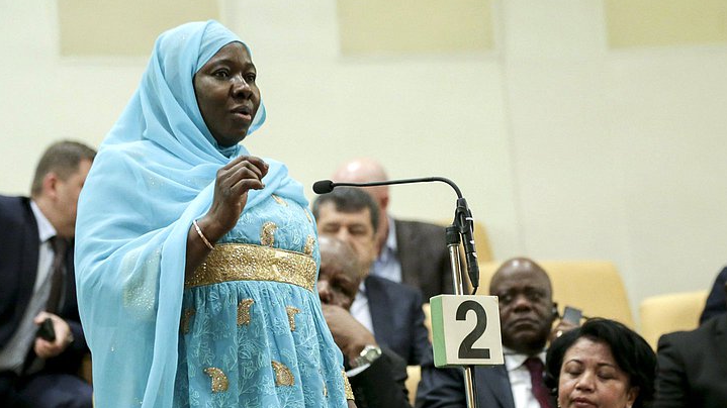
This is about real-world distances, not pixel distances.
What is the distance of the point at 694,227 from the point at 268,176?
25.8 ft

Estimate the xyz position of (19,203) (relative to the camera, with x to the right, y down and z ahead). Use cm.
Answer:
(-130, 0, 891)

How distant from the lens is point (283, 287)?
4929 mm

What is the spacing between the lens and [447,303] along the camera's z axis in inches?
186

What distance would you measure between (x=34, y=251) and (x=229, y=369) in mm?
4148

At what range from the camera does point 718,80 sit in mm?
13010

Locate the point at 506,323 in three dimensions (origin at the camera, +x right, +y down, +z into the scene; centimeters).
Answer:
(50, 42, 833)

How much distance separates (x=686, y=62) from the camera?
13.0 m

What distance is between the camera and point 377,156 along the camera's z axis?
12344mm

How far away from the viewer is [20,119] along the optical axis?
11.5 metres

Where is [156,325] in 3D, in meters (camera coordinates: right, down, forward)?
(-0.41, 0.24, 4.63)

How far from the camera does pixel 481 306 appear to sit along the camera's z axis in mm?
4828

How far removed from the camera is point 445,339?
184 inches

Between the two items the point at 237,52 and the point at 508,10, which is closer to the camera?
the point at 237,52

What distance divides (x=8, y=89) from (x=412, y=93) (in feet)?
7.37

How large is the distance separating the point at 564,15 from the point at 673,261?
149 cm

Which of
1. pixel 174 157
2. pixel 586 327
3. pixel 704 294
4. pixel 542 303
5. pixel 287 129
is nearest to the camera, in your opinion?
pixel 174 157

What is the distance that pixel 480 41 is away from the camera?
1292 centimetres

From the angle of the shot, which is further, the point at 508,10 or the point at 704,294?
the point at 508,10

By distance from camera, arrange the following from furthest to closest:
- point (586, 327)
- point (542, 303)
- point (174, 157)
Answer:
point (542, 303) → point (586, 327) → point (174, 157)

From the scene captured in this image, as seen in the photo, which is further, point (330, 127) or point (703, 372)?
point (330, 127)

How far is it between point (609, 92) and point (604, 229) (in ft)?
2.60

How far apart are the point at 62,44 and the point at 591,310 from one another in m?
3.04
